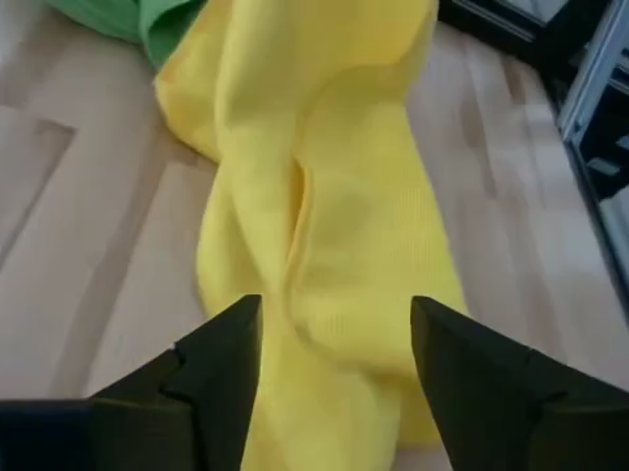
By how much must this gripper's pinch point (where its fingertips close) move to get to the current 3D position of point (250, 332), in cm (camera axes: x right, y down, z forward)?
(-1.9, 0.0, -2.2)

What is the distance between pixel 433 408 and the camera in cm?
9.3

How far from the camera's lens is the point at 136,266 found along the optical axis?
0.569ft

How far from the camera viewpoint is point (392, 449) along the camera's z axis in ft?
0.50

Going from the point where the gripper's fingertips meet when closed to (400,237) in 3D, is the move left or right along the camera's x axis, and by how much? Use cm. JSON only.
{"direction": "right", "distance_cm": 3.3}

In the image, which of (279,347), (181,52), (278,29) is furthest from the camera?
(181,52)

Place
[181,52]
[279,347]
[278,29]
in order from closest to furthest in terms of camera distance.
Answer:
[279,347], [278,29], [181,52]

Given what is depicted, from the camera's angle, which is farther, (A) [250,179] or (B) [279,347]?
(A) [250,179]

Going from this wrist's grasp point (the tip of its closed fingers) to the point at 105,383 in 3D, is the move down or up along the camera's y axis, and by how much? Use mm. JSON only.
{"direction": "down", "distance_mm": 33}

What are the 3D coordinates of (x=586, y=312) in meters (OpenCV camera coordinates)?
(0.176, 0.050, 0.279)

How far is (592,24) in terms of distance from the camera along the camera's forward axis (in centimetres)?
40.7

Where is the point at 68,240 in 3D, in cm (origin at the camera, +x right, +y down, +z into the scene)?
(-9.9, 0.2, 16.7)

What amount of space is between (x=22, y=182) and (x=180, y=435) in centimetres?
16.4

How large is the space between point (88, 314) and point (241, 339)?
0.10 m

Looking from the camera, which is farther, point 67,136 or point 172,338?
point 67,136

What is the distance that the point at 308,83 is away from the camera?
0.20 meters

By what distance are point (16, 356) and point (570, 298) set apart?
303 mm

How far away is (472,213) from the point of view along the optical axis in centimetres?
28.4

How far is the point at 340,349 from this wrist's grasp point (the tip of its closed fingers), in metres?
0.05

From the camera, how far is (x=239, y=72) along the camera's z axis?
17.7 cm

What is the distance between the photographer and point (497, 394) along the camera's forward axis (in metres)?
0.07

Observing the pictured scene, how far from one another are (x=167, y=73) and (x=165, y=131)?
2.8cm

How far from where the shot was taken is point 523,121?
1.246 ft

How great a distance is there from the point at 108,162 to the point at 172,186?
0.03 m

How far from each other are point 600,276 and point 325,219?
0.786 feet

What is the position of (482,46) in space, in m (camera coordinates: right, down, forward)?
(0.167, -0.188, 0.428)

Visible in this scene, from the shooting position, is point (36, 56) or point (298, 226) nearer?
point (298, 226)
